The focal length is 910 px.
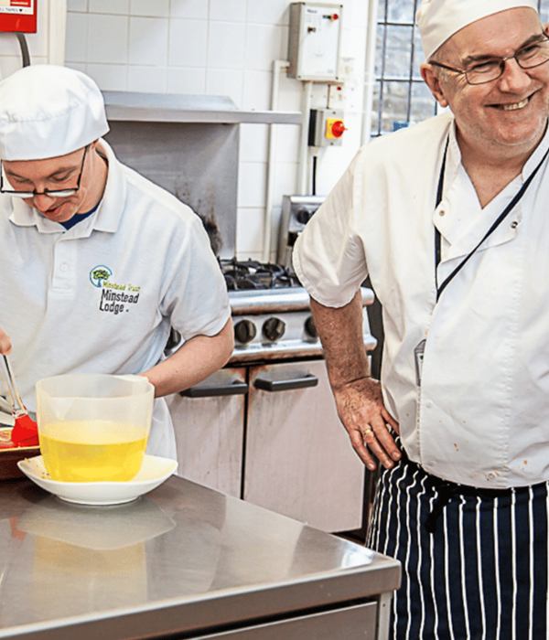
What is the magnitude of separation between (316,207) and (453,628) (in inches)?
85.3

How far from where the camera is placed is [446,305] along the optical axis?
59.1 inches

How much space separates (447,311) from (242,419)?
1.41 metres

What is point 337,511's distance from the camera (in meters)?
3.07

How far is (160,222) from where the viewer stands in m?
1.71

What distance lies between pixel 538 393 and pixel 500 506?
210 mm

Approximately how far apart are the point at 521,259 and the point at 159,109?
1.73m

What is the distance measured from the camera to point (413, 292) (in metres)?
1.54

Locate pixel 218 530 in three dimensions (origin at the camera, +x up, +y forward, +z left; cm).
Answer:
(-27, 116, 7)

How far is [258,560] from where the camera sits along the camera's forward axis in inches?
42.1

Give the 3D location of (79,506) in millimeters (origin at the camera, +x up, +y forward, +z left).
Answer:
(-248, 1204, 259)

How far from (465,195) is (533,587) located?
2.19 ft

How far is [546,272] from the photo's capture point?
1.44 metres

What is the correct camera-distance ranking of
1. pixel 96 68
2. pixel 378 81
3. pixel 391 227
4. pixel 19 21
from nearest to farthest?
pixel 391 227 < pixel 19 21 < pixel 96 68 < pixel 378 81

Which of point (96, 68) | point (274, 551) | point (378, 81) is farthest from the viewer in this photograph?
point (378, 81)

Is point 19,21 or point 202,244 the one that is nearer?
point 202,244

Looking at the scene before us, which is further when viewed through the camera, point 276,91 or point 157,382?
point 276,91

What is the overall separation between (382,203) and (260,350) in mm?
1218

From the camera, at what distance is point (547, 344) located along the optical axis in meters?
1.44

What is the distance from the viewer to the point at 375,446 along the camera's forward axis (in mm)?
1668

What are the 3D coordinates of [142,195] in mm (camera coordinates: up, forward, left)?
(236, 1722, 250)

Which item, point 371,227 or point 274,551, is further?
point 371,227

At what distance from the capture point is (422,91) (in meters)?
4.13
